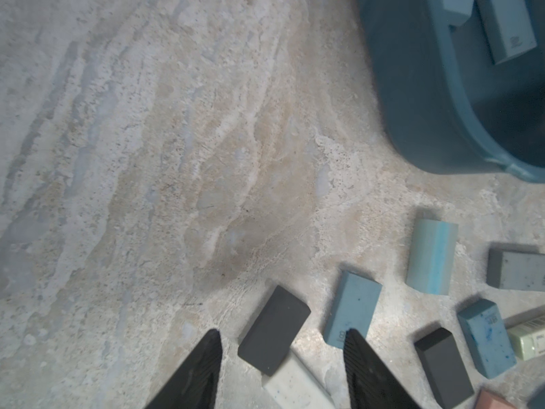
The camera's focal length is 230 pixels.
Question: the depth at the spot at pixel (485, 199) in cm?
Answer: 15.7

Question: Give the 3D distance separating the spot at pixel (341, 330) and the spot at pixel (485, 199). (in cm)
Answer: 13.5

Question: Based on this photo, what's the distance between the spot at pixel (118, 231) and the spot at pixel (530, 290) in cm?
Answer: 27.3

